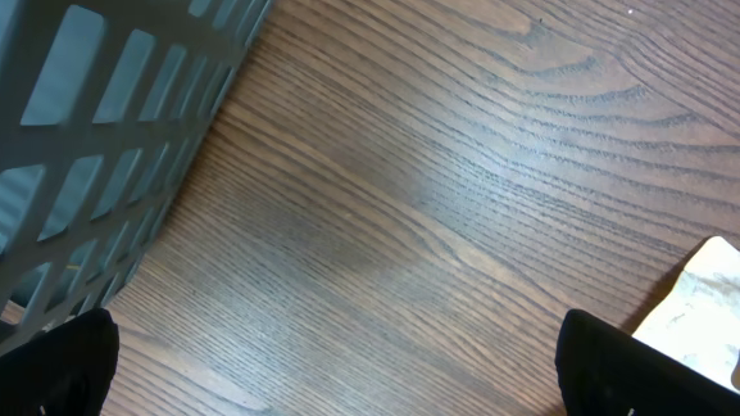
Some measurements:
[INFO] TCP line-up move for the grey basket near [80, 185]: 7.4 centimetres left and 1.9 centimetres up.
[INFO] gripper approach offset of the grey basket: 3.9 centimetres.
